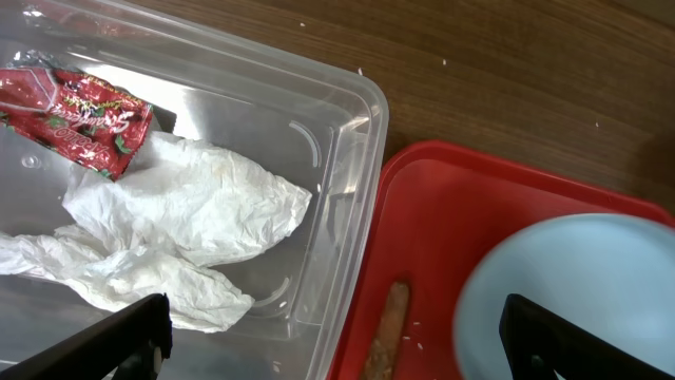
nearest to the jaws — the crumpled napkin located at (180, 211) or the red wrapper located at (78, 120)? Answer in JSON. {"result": "crumpled napkin"}
